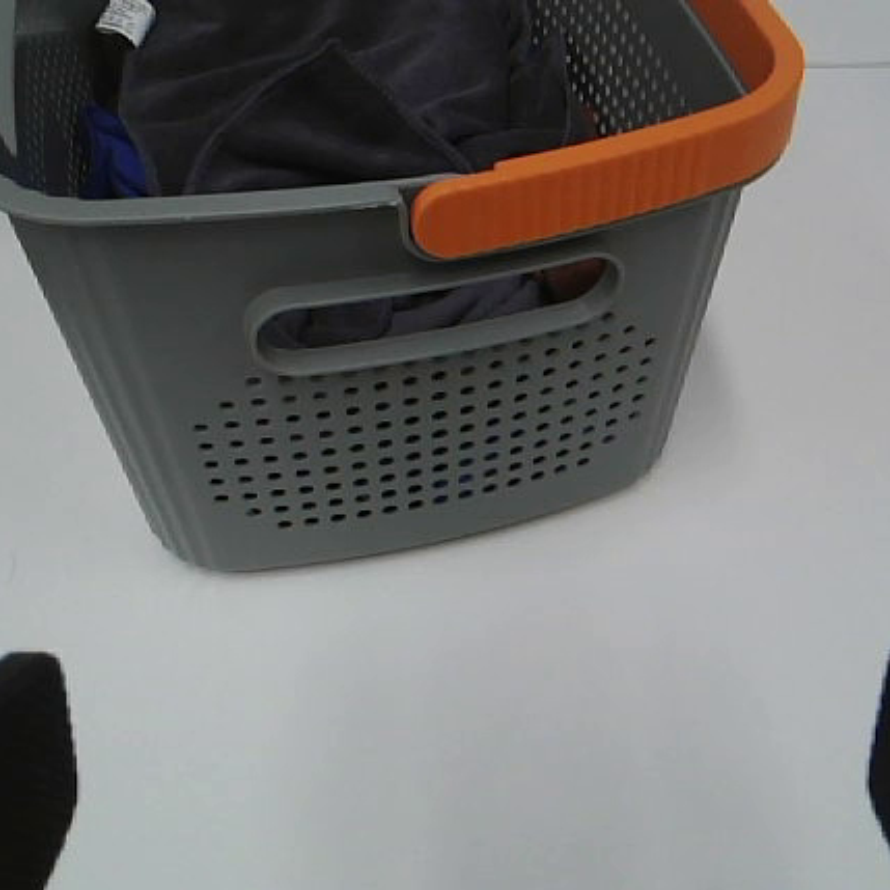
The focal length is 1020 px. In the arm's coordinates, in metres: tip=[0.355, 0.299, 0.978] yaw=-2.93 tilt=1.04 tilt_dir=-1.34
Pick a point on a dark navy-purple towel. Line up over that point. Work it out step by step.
Dark navy-purple towel: pixel (322, 86)
Spot straight below the gripper: below the image
Offset right in the image ~ -0.069 m
Offset up in the image ~ 0.377 m
Image right, in the arm's axes = (cos(yaw), sin(yaw)) = (cos(-2.93), sin(-2.93)) = (-0.978, -0.210)
Image up, in the arm's axes = (-sin(yaw), cos(yaw)) = (0.210, -0.978)
Move = offset right * image right + offset up * image up = -0.069 * (-0.978, -0.210) + 0.377 * (0.210, -0.978) = (0.147, -0.354) m
Target = tip + move = (0.355, 0.299) + (0.147, -0.354) = (0.502, -0.055) m
Length of the move = sqrt(0.147**2 + (-0.354)**2) = 0.383 m
Already lined up (within 0.02 m)? 0.383 >= 0.02, so no
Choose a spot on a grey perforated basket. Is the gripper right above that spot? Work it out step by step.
Grey perforated basket: pixel (418, 415)
Spot straight below the gripper: below the image
Offset right in the image ~ -0.020 m
Offset up in the image ~ 0.185 m
Image right, in the arm's axes = (cos(yaw), sin(yaw)) = (cos(-2.93), sin(-2.93)) = (-0.978, -0.210)
Image up, in the arm's axes = (-sin(yaw), cos(yaw)) = (0.210, -0.978)
Move = offset right * image right + offset up * image up = -0.020 * (-0.978, -0.210) + 0.185 * (0.210, -0.978) = (0.058, -0.177) m
Target = tip + move = (0.355, 0.299) + (0.058, -0.177) = (0.413, 0.122) m
Length of the move = sqrt(0.058**2 + (-0.177)**2) = 0.186 m
Lined up (within 0.02 m)? 0.186 >= 0.02, so no
